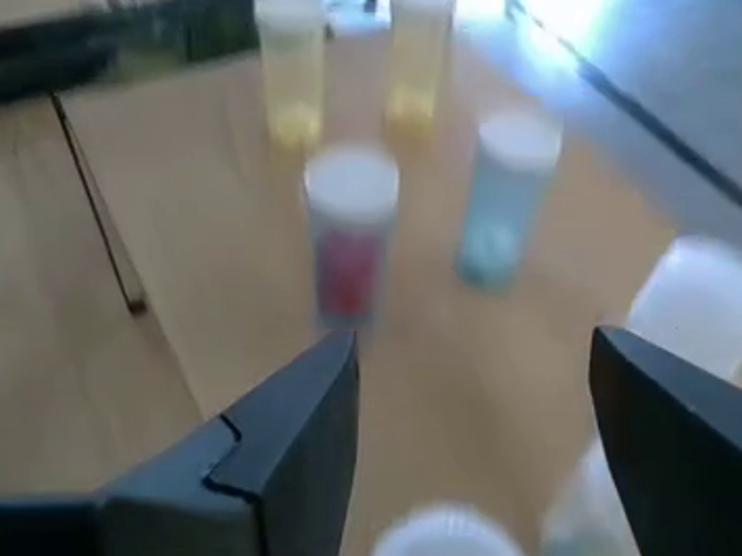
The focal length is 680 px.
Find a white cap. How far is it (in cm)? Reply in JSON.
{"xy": [351, 167], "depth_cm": 18.7}
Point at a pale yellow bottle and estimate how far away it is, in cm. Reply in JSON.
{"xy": [419, 1], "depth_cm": 25.5}
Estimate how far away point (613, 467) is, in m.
0.10
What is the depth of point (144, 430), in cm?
34.3
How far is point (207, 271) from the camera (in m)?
0.23
